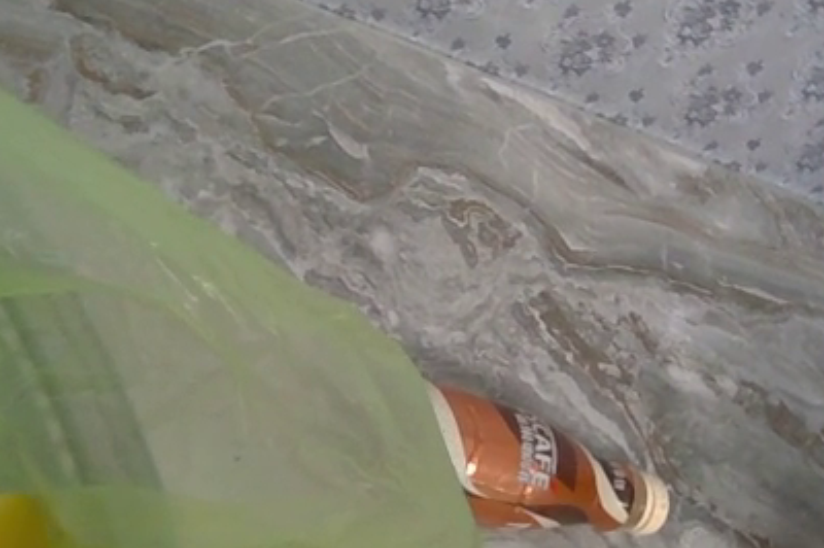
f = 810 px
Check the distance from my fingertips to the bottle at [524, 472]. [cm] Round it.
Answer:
29 cm
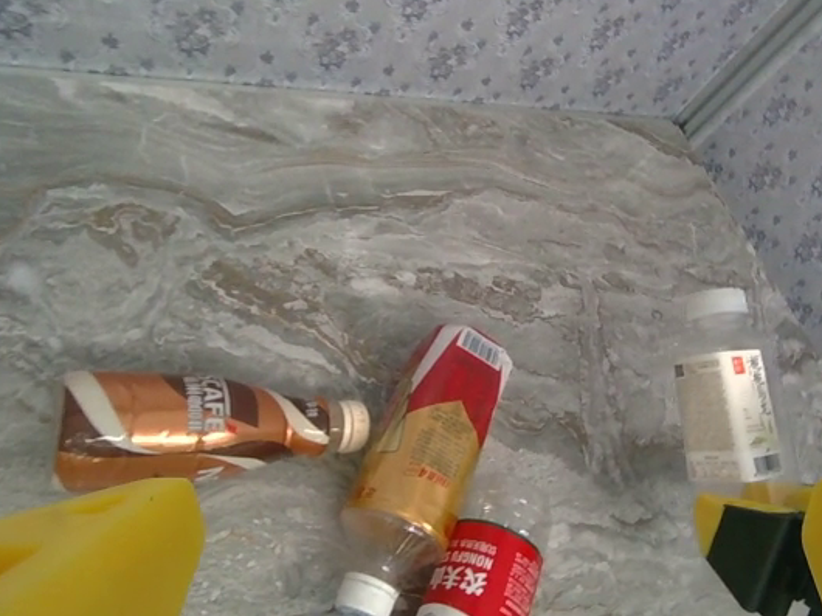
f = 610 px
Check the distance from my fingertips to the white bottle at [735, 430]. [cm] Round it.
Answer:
32 cm
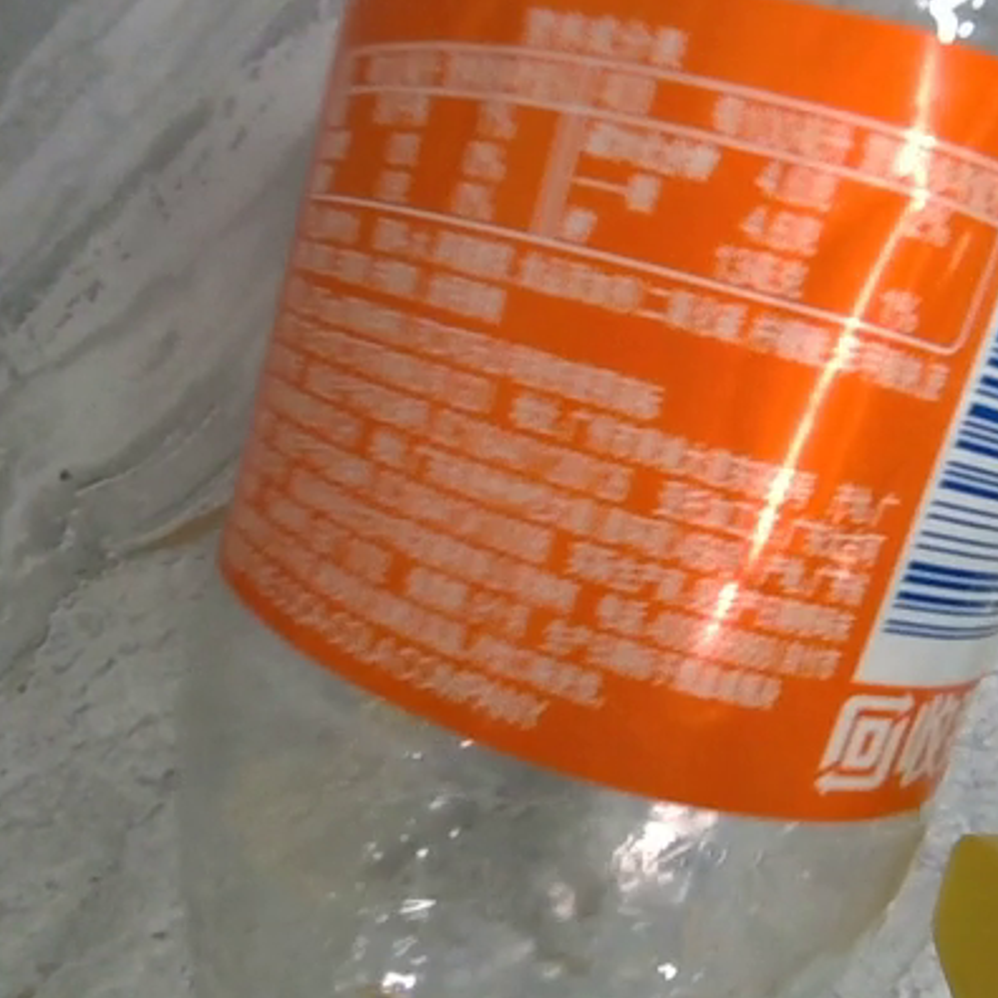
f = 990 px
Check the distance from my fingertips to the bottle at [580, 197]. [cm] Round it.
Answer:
6 cm
